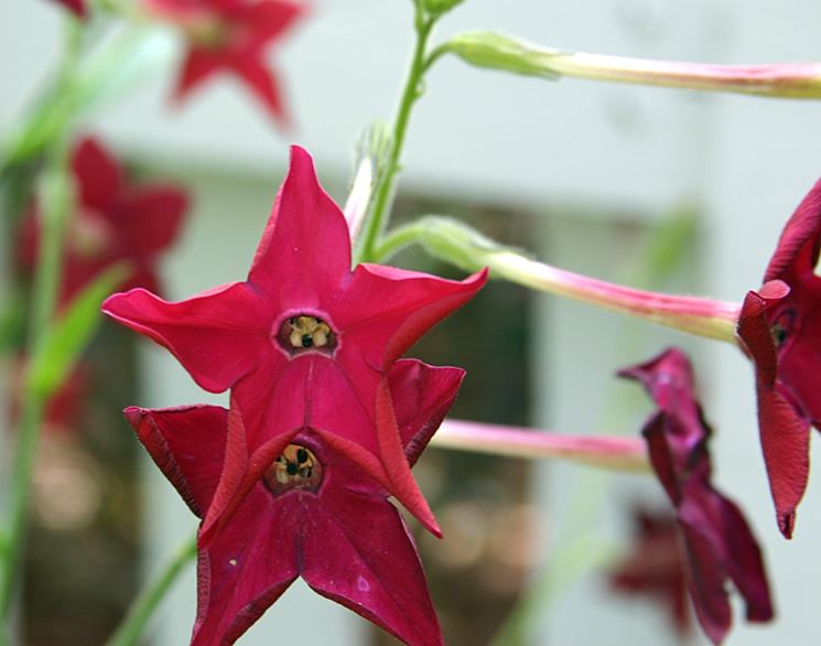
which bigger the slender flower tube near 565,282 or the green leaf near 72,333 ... The slender flower tube.
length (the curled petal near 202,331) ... 2.0 cm.
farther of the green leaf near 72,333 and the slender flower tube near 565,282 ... The green leaf.
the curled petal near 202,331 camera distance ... 20.5 cm.
